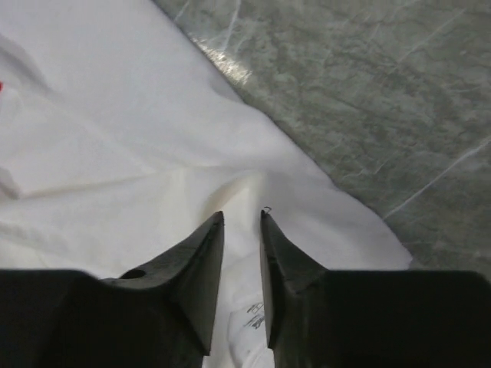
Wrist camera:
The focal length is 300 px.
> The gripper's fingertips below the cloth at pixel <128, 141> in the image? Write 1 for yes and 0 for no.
1
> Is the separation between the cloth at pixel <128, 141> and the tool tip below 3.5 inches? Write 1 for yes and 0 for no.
0
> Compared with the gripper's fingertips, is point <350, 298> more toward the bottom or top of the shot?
bottom
